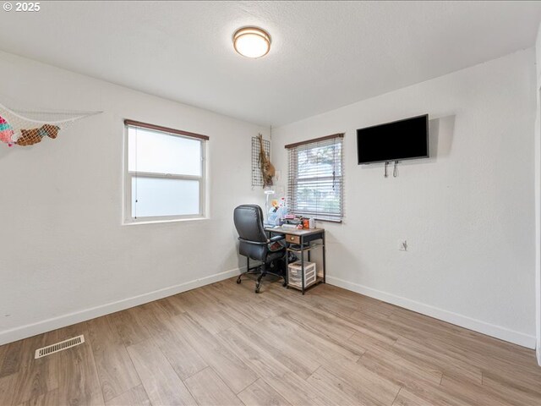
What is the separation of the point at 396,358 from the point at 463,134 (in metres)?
2.05

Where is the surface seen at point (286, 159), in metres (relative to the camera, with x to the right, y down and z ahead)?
(0.26, -0.72, 3.73)

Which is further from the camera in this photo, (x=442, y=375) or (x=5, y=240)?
(x=5, y=240)

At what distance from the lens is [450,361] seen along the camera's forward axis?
1677 millimetres

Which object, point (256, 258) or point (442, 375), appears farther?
point (256, 258)

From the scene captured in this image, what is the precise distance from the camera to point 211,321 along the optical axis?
222 centimetres

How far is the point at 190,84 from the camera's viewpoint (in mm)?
2393

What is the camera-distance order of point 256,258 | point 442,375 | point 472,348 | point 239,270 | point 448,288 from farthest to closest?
point 239,270 > point 256,258 > point 448,288 > point 472,348 > point 442,375

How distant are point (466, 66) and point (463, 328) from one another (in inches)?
95.5

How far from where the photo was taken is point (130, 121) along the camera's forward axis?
2.48 metres

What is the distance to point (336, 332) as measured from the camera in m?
2.04

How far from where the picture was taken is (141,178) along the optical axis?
2.64 m

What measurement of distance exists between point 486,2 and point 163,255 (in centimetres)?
351

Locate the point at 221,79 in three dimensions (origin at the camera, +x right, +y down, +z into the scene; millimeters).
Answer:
(-505, -1255, 2299)

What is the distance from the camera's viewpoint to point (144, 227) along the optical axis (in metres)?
2.60

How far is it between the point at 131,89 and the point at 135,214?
140cm

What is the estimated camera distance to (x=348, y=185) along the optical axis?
9.76 feet

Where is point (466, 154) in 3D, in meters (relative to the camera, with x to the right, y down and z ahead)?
(1.82, -0.45, 2.10)

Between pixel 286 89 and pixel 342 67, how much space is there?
2.13 ft

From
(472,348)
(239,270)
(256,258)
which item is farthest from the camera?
(239,270)

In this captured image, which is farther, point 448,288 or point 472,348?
point 448,288

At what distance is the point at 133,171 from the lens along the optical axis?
2.58m

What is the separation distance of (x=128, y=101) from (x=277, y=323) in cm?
284
